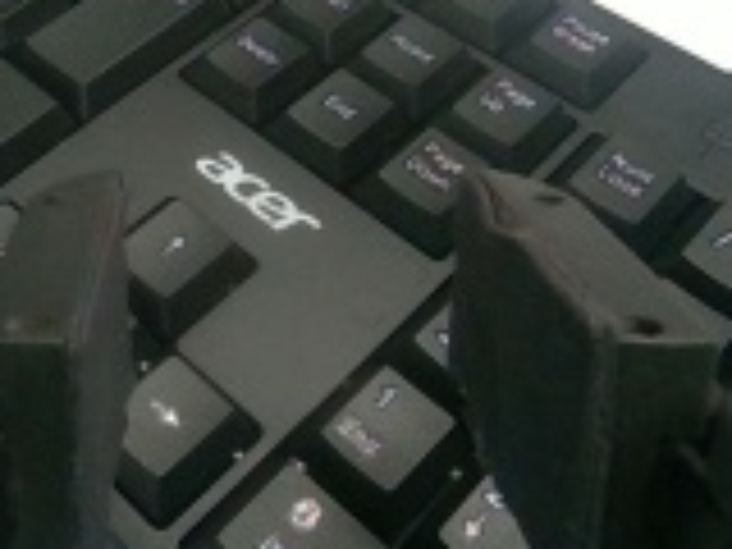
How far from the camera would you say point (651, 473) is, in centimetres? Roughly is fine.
8 cm
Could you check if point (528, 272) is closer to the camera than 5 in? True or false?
true
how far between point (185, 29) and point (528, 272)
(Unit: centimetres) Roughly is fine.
11 cm
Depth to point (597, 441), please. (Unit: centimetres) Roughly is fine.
8 cm
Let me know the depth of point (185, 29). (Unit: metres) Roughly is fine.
0.17 m
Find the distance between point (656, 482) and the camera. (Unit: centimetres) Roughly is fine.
8 cm
